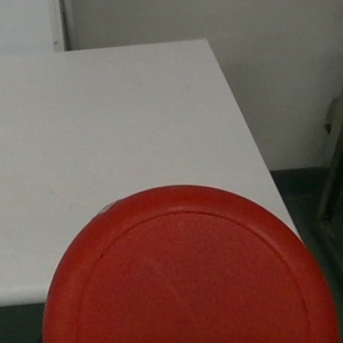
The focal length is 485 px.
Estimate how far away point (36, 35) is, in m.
0.836
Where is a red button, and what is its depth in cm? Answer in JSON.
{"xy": [189, 316], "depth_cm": 6.6}
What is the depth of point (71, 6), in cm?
84.0
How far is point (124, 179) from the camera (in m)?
0.571
